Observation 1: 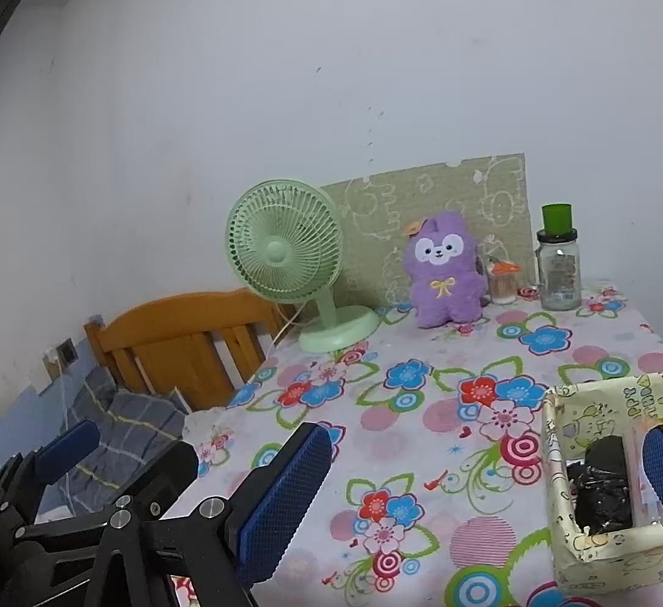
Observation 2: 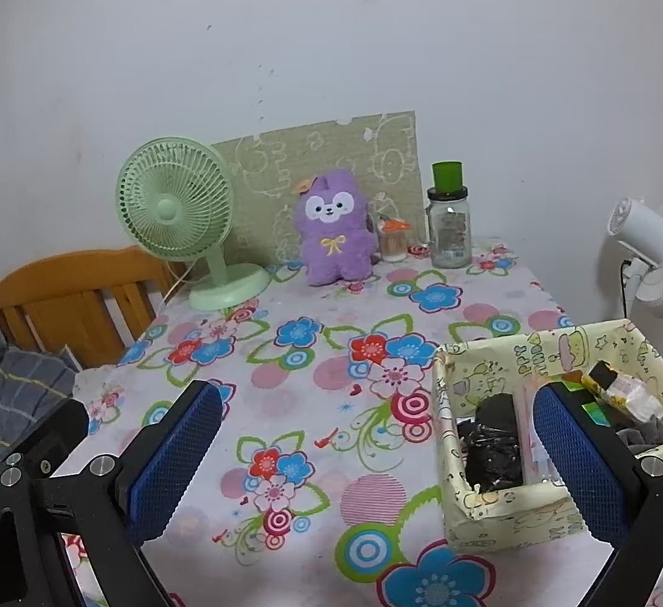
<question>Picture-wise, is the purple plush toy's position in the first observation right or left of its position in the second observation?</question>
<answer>right</answer>
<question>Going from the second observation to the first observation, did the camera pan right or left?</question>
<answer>left</answer>
